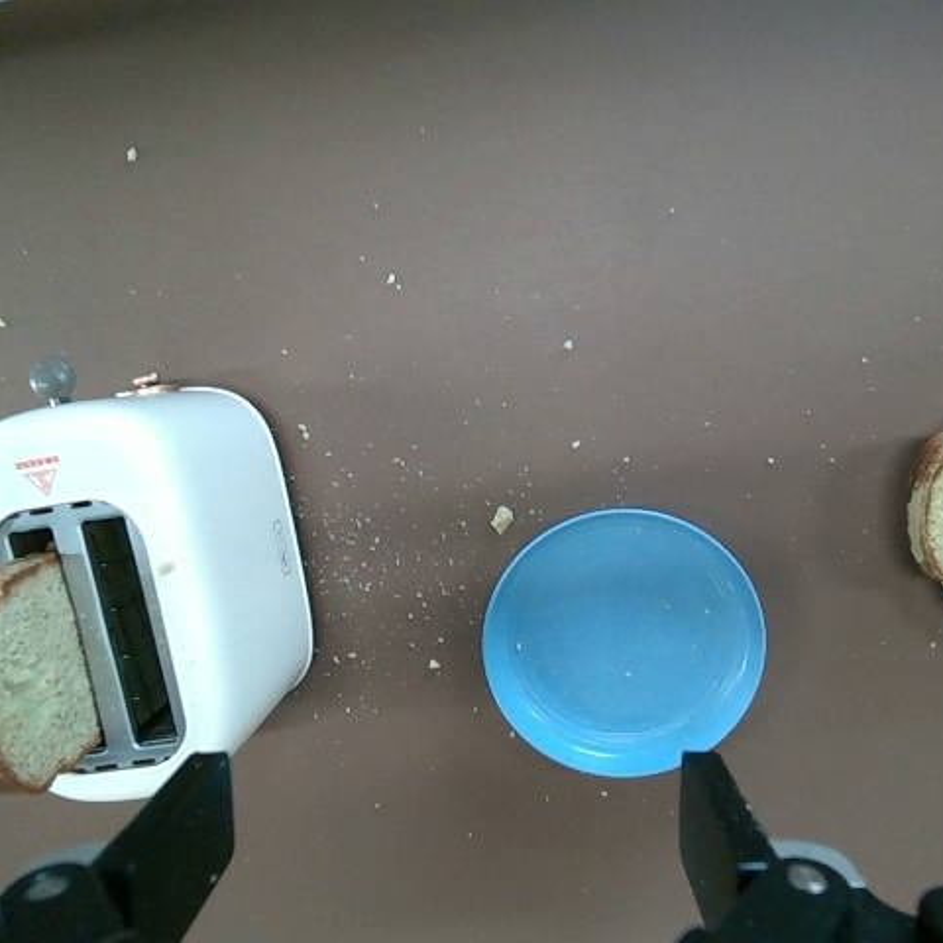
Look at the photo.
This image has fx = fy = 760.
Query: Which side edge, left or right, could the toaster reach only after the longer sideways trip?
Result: right
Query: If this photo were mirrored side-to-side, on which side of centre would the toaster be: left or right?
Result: right
